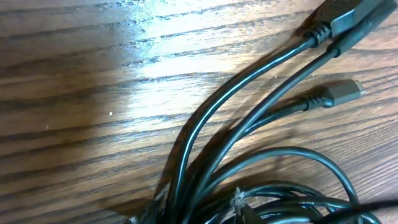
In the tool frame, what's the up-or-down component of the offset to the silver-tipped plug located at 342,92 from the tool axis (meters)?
up 0.038

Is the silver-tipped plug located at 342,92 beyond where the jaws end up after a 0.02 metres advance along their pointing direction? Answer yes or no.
Yes.

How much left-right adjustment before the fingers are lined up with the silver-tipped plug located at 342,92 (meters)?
right 0.072

